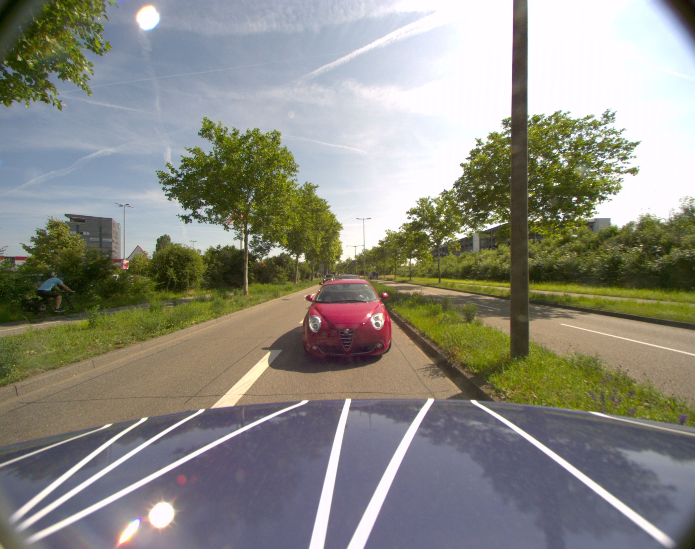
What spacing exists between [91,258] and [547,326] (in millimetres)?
21280

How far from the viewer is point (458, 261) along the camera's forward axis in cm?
5837

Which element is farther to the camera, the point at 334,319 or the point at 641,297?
the point at 641,297

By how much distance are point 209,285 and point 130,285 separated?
27.8ft

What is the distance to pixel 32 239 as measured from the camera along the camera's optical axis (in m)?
17.4

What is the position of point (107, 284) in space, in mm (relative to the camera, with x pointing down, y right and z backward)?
(407, -14796, -14933)

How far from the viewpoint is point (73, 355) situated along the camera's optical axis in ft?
16.0

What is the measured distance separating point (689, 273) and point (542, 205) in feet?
39.2

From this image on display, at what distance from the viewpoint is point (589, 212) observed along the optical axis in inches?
485

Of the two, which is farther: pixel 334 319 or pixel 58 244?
pixel 58 244

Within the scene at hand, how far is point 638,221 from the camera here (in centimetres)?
2429

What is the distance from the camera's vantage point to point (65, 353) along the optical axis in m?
4.98

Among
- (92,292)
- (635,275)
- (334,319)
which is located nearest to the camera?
(334,319)

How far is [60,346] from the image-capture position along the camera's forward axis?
16.9 feet

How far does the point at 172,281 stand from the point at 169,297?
2.37 m

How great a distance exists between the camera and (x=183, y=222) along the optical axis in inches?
540

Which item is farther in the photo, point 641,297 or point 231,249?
point 231,249

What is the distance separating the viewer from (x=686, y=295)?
1433 cm

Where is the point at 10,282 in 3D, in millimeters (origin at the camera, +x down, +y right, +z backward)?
(239, -14062, -10142)

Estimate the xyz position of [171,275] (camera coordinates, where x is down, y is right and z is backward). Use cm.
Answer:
(-14, -1292, -1775)

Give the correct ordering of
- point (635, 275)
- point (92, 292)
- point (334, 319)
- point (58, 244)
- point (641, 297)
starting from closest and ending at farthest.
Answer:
point (334, 319) < point (92, 292) < point (641, 297) < point (58, 244) < point (635, 275)

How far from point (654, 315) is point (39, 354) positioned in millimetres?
16727

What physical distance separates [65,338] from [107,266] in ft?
33.1
